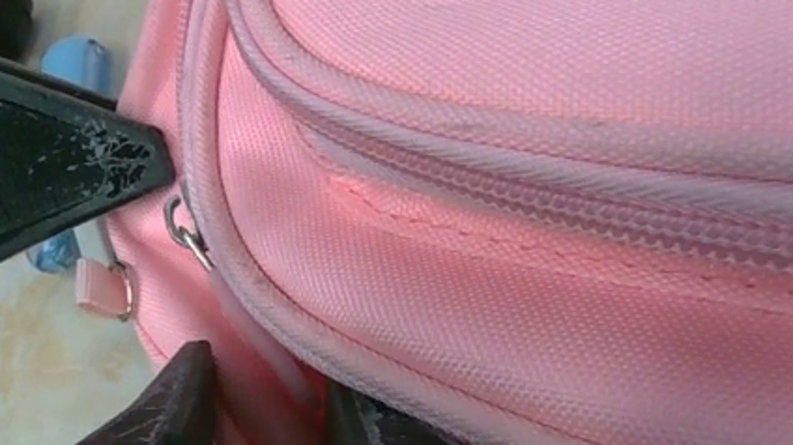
What's the spacing between the jaw tips and the zip slider? No need to be exact.
28 mm
I'm aiming for the bag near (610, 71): left or right from here?
right
